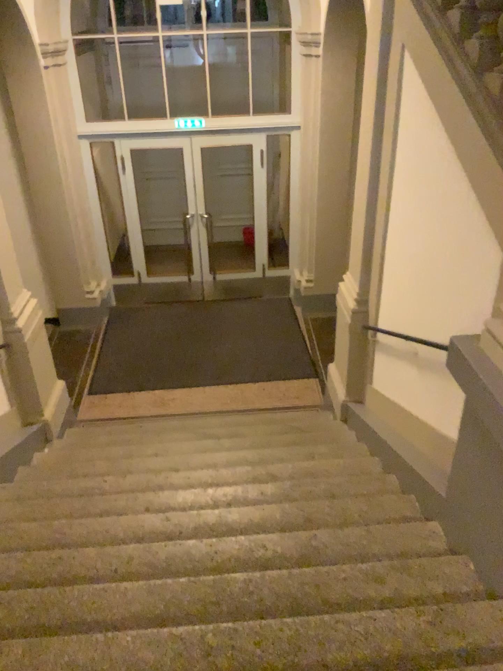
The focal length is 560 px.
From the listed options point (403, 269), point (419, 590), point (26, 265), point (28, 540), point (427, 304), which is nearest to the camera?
point (419, 590)

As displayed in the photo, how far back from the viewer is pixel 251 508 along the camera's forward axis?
3.22 meters

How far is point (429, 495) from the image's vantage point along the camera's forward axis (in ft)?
9.68

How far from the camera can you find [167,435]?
4824 mm

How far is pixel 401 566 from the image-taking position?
249 cm

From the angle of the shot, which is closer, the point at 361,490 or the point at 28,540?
the point at 28,540

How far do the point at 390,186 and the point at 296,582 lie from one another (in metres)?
2.57

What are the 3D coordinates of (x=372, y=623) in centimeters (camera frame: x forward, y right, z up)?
(211, 46, -111)

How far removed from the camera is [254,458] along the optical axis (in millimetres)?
4137

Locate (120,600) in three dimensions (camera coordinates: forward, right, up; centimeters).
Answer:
(236, -55, -115)

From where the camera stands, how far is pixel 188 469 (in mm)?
3943

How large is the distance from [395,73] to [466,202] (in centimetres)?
132

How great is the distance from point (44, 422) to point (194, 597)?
287cm

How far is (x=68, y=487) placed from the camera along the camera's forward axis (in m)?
3.66

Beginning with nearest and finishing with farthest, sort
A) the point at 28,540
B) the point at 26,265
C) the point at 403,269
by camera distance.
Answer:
1. the point at 28,540
2. the point at 403,269
3. the point at 26,265

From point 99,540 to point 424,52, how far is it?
313 cm

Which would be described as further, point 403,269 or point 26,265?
point 26,265

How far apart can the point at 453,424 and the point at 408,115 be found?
1.82 metres

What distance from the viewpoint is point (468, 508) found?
2.44m

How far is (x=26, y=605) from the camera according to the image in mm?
2371

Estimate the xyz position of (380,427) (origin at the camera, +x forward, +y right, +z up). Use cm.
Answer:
(424, 98, -75)

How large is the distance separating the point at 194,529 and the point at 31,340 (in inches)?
94.6

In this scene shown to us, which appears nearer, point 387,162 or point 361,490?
point 361,490
